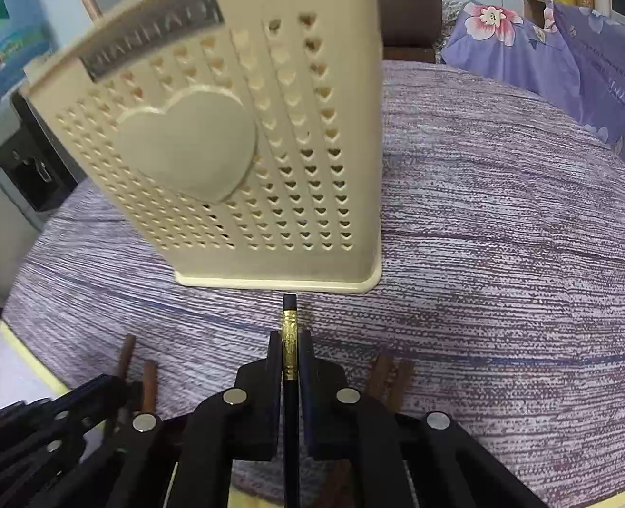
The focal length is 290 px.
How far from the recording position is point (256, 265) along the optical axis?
0.15 metres

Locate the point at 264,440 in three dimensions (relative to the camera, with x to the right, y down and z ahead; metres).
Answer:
(-0.011, 0.045, 0.059)

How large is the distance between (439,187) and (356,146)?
0.442 ft

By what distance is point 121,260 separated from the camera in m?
0.20

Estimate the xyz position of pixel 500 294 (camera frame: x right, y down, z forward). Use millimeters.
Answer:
(106, 21, 139)

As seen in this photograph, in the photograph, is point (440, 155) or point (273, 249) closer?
point (273, 249)

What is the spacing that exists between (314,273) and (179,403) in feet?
0.34

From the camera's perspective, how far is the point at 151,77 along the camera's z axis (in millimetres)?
66

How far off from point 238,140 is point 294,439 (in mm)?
114

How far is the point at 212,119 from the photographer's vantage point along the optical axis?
0.08 metres

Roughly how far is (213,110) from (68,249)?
28.2 centimetres

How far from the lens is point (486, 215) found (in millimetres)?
173

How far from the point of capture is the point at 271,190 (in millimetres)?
107

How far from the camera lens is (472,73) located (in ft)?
1.06

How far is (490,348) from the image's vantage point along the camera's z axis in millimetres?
123

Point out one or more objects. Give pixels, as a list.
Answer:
- flowered purple cloth (574, 53)
- gold band (289, 338)

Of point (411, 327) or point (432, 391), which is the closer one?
point (432, 391)

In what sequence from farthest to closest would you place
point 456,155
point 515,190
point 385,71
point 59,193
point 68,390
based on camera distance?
point 59,193, point 385,71, point 456,155, point 515,190, point 68,390
